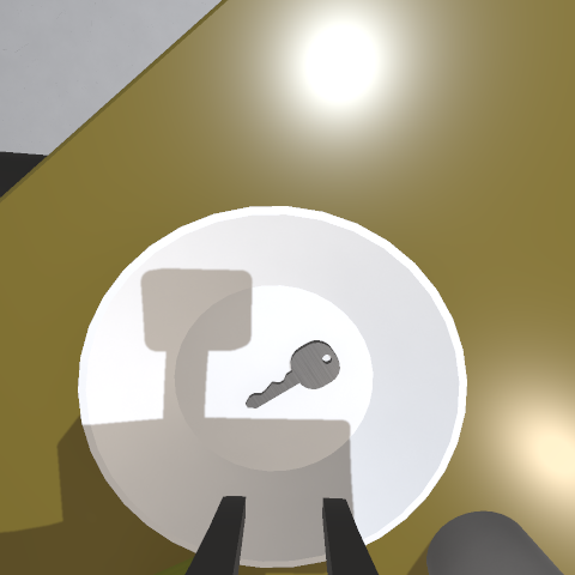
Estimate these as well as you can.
Q1. In the wrist image, what vertical offset does the plate at (x=241, y=338) have from the end effector's pointing axis? Use inches.
A1. 0.5 in up

Q2. In the wrist image, what vertical offset does point (x=347, y=244) have from the end effector's pointing axis?
(A) 2.1 in up
(B) 2.1 in down
A2. (A)

Q3. In the wrist image, what vertical offset does point (x=71, y=544) have from the end effector's pointing axis?
(A) 3.5 in down
(B) 3.5 in up
A3. (A)

Q4. Before grasping the plate at (x=241, y=338), should you move the gripper right?
(A) Yes
(B) No
A4. (B)

Q5. Would the key at (x=302, y=373) remain out ahead of the end effector after it moves 9 in forward?
(A) Yes
(B) No
A5. (B)

Q6. Is 2.7 in more than the distance from the fingertips to point (x=425, y=472)?
(A) Yes
(B) No
A6. (B)

Q7. how far do I still have to push forward to be even with the plate at (x=241, y=338)
(A) 3.8 in
(B) 2.0 in
A7. (A)

Q8. How far do the fingertips need to slide left or right to match up with point (x=347, y=244)?
(A) 0.9 in to the right
(B) 0.9 in to the left
A8. (A)

